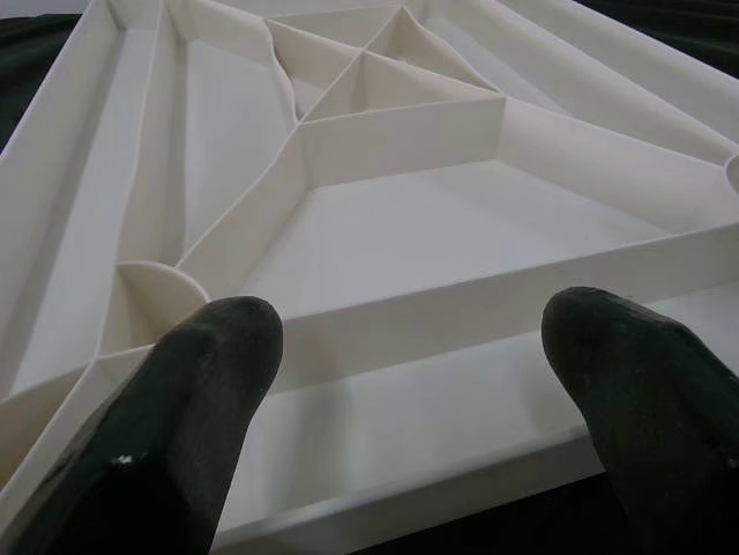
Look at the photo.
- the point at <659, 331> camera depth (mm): 73
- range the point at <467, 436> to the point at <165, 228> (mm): 138
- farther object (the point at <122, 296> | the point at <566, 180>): point at <566, 180>
